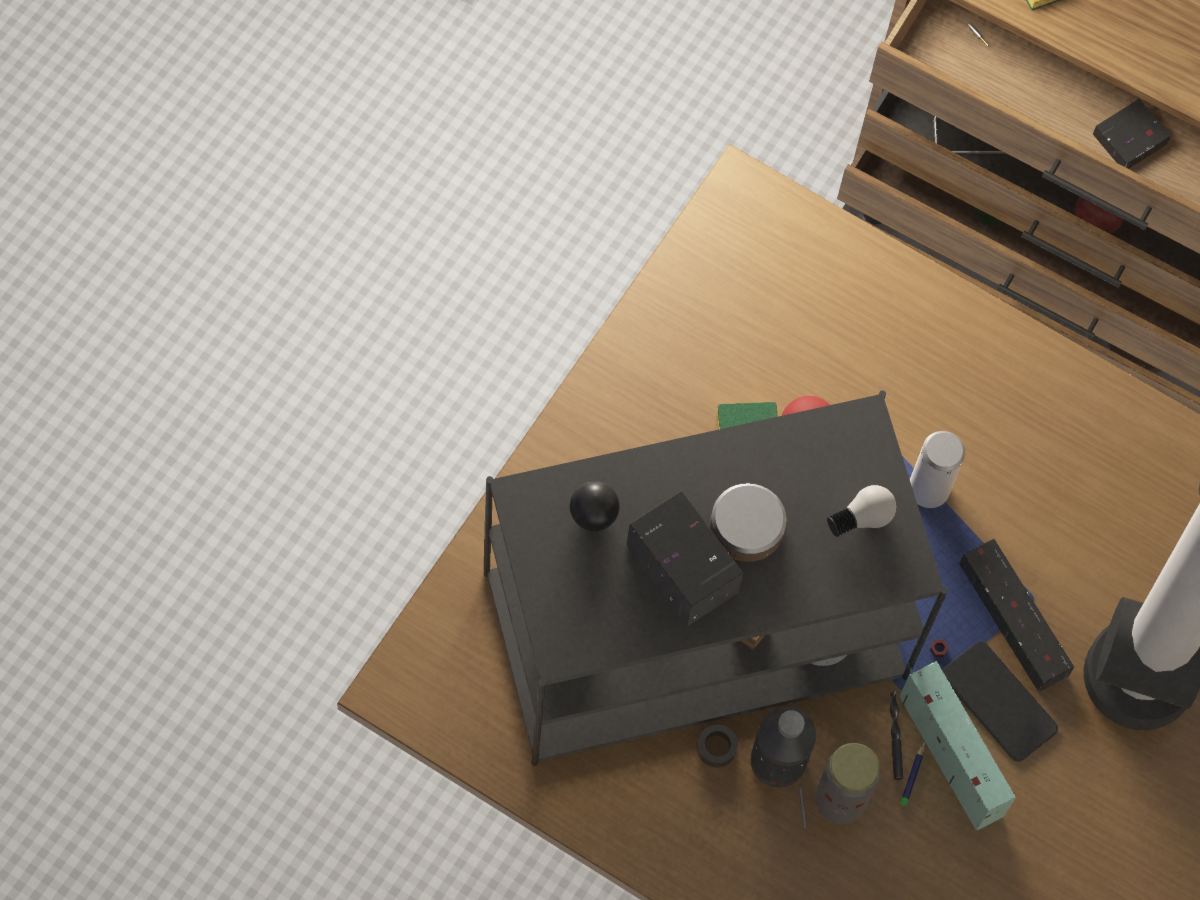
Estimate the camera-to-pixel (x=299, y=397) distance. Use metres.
4.81 m
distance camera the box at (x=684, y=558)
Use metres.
3.34 m
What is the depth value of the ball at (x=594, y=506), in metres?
3.38 m
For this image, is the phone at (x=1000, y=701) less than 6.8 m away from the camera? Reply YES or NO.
YES
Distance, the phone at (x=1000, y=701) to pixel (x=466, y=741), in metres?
0.66 m
